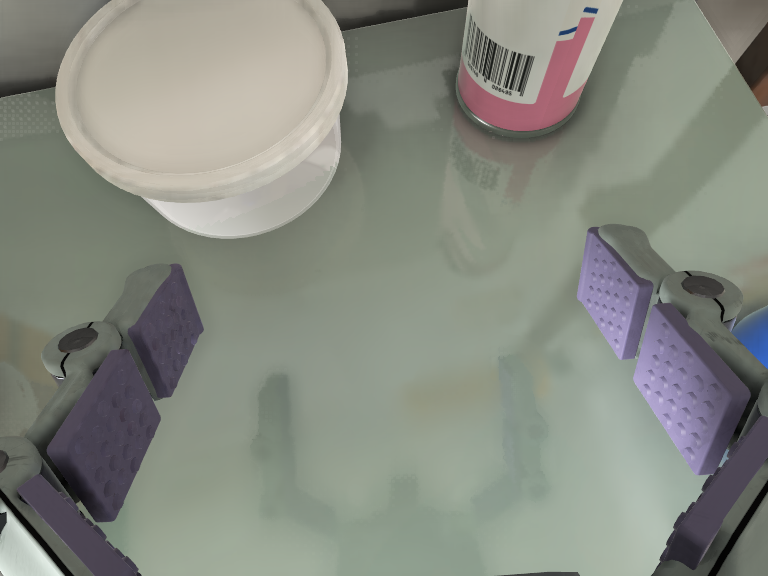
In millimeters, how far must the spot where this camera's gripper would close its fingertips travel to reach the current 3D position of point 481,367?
69

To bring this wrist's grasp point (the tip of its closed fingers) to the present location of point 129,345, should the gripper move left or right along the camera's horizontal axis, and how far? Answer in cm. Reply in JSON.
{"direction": "left", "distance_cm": 5.7}

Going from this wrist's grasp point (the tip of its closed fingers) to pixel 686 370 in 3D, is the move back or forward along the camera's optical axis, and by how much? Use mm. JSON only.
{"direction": "back", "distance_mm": 45}

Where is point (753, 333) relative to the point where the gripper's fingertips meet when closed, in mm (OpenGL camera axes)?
(126, -18, -34)

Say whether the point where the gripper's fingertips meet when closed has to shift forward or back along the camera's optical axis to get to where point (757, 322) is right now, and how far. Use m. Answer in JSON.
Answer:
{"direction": "forward", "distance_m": 0.035}

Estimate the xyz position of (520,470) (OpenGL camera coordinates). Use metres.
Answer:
(0.047, -0.063, -0.176)

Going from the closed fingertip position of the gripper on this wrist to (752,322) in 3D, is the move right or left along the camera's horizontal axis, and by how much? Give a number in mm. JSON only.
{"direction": "right", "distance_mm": 129}

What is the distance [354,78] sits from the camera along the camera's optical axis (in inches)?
9.53

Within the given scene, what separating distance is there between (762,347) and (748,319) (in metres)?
0.022

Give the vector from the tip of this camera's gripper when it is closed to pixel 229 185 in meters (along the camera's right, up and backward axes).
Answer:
(-0.051, 0.031, -0.025)

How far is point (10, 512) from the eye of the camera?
7.6 cm

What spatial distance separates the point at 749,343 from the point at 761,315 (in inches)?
0.45

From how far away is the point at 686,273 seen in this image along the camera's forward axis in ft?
0.361

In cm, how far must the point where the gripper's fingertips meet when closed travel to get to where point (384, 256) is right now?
6.8

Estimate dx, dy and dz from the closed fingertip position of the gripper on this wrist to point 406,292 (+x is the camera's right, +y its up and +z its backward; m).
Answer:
(0.008, -0.005, -0.061)

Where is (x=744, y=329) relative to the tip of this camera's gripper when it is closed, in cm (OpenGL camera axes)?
(12.8, -1.8, -4.1)

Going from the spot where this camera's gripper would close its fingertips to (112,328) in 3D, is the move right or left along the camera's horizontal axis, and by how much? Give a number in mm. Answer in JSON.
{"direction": "left", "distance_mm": 60}

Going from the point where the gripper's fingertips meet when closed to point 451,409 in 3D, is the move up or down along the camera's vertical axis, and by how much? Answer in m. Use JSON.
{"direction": "down", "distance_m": 0.047}

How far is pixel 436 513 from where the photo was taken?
0.172 meters
